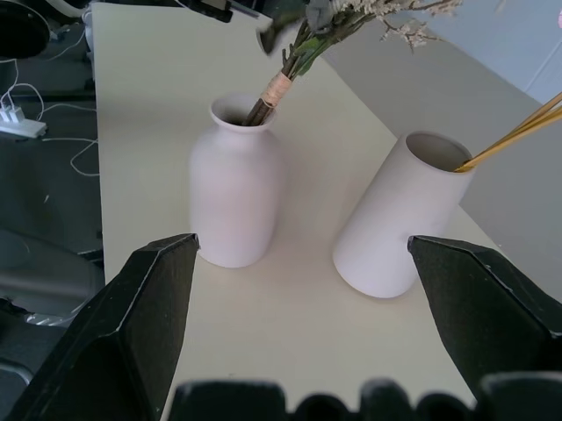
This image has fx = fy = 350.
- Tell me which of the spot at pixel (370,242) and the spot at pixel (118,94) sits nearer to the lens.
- the spot at pixel (370,242)
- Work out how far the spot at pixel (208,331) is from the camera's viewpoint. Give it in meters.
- 0.268 metres
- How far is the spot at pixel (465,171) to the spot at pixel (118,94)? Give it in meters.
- 0.435 metres
